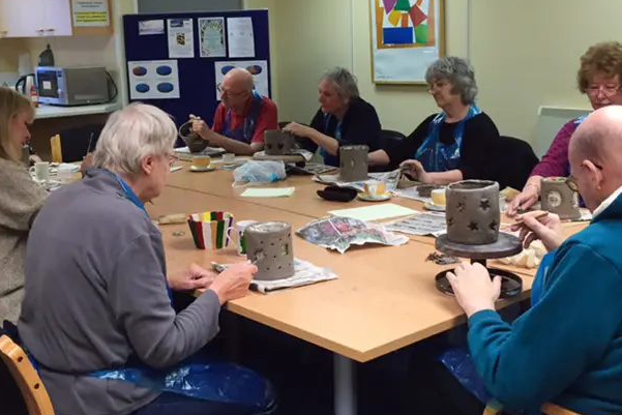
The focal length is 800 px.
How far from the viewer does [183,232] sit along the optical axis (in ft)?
8.29

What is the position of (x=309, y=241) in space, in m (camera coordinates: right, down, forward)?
(0.00, 0.10, 2.32)

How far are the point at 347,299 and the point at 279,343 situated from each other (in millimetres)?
1257

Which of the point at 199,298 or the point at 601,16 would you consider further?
the point at 601,16

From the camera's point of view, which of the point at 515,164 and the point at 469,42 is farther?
the point at 469,42

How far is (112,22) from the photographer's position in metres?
5.91

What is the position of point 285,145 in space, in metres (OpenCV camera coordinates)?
(-0.12, -0.28, 3.62)

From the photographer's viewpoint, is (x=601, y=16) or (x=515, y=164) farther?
(x=601, y=16)

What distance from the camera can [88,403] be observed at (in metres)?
1.66

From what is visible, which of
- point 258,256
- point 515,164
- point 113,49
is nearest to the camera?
point 258,256

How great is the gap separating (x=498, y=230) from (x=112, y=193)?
2.81 feet

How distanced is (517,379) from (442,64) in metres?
2.01

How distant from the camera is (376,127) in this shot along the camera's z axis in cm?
400

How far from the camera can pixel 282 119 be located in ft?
21.2

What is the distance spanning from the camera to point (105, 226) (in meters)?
1.61

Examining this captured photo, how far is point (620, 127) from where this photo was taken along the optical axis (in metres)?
1.48

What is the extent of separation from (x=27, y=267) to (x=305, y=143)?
106 inches

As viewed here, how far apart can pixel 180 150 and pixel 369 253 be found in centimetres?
235

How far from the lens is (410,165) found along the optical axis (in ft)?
10.1

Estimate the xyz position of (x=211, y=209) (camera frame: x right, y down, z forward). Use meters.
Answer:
(-0.35, 0.01, 2.82)

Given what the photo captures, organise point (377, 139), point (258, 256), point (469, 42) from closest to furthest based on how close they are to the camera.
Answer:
point (258, 256), point (377, 139), point (469, 42)

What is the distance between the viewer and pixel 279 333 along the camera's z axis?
3.03m

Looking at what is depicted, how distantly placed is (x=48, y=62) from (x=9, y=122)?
468cm
